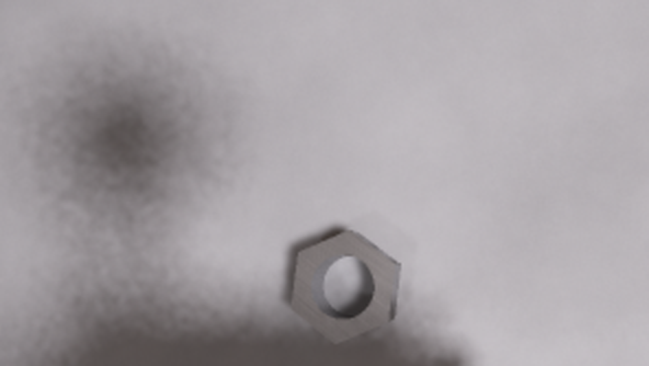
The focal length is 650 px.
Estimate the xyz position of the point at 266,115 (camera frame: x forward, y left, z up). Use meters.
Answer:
(0.238, 0.020, 0.024)

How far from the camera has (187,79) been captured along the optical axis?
0.809 feet

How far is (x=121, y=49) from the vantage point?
0.834 feet

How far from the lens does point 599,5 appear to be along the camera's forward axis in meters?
0.215

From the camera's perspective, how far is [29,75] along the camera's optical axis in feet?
0.858

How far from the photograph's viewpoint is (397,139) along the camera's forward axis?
22.5 centimetres

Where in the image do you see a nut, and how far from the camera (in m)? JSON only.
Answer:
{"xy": [314, 286], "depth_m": 0.212}

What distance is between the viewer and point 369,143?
0.746ft

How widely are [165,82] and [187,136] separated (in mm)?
22

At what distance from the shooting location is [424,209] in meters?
0.220

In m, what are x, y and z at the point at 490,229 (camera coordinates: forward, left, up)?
(0.214, -0.056, -0.016)

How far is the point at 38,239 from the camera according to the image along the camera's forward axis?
252 millimetres
